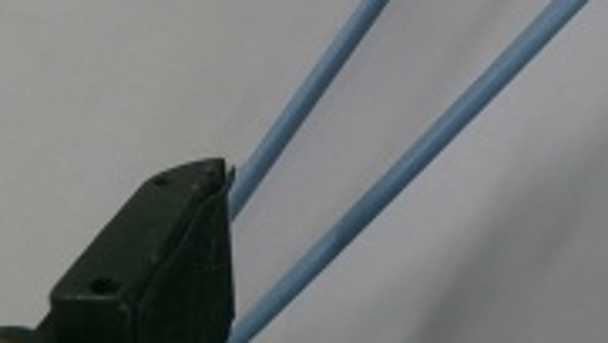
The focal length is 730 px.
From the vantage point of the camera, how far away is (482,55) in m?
0.174

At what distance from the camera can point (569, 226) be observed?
150 mm

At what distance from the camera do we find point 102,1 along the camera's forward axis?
22.9 cm

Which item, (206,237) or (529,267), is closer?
(206,237)

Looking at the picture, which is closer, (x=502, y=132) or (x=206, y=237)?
(x=206, y=237)

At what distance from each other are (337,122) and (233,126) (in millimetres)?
29

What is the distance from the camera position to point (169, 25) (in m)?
0.215

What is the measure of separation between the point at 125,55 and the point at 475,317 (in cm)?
12.7

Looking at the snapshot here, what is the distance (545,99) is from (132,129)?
0.361 ft

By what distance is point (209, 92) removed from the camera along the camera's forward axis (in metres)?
0.200

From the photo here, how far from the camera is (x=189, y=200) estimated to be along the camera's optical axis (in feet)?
0.297

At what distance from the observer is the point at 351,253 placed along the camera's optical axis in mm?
166

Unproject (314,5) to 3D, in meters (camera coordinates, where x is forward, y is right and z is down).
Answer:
(0.198, 0.003, -0.045)

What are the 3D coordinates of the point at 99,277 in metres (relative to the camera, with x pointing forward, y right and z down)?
(0.075, -0.020, 0.011)

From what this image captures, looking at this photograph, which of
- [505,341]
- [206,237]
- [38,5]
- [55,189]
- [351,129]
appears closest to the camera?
[206,237]

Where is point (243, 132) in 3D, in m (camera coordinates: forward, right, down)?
(0.190, -0.015, -0.010)

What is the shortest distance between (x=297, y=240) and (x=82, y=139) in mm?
75

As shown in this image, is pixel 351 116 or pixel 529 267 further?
pixel 351 116

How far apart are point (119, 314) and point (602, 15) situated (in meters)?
0.139

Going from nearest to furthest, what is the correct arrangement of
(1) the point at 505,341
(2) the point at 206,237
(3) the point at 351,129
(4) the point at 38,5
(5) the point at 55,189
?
(2) the point at 206,237 → (1) the point at 505,341 → (3) the point at 351,129 → (5) the point at 55,189 → (4) the point at 38,5

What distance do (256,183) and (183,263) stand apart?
0.327ft

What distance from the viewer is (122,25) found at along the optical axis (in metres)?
0.222

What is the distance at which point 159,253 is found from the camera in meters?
0.079
